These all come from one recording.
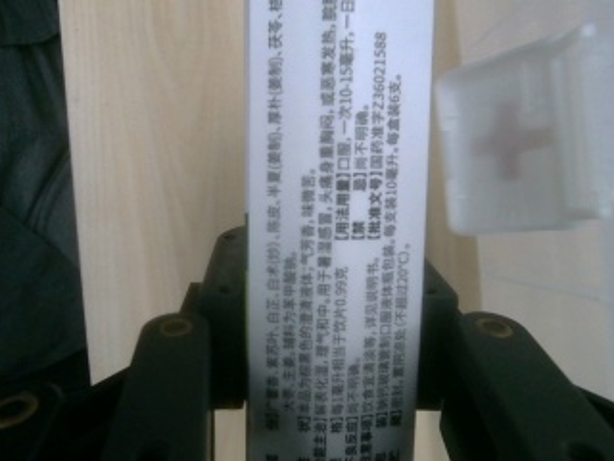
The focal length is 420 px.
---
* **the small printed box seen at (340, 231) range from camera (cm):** 7
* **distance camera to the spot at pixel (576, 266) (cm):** 25
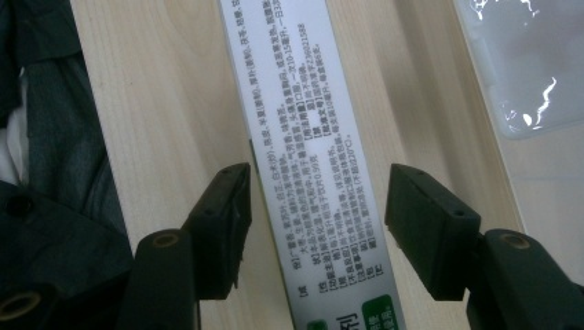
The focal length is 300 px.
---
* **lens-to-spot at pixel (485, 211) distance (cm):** 17
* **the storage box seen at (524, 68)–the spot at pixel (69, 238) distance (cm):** 31
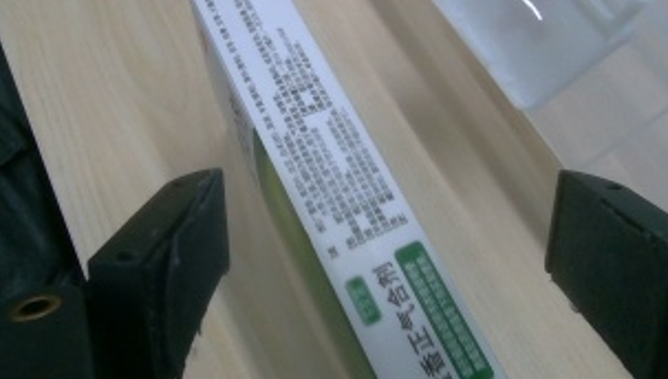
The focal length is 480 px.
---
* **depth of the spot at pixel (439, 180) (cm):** 23
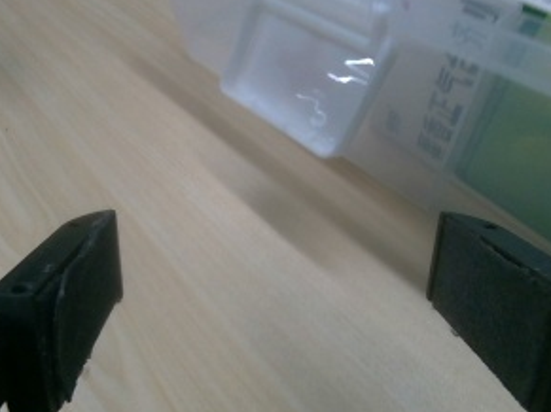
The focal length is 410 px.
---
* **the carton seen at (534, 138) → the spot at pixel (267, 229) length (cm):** 11
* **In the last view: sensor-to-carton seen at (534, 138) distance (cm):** 15
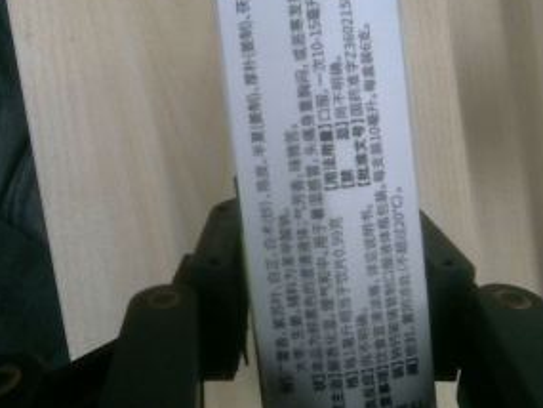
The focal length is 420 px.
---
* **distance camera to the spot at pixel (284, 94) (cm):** 6
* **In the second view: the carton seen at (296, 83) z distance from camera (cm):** 8
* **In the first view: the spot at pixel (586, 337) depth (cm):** 25
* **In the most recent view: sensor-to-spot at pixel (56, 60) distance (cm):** 15
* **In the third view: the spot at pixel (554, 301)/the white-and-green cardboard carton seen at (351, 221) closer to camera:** white-and-green cardboard carton seen at (351, 221)
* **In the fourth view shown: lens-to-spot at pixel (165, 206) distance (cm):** 22
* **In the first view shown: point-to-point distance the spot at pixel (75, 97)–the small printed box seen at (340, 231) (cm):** 20
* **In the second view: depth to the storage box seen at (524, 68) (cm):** 12
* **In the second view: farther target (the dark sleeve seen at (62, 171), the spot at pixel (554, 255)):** dark sleeve seen at (62, 171)
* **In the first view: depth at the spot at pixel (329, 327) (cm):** 7
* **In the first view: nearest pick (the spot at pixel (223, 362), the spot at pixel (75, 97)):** spot at pixel (223, 362)
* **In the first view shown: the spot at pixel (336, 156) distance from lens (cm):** 7
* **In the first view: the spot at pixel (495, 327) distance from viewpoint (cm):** 8
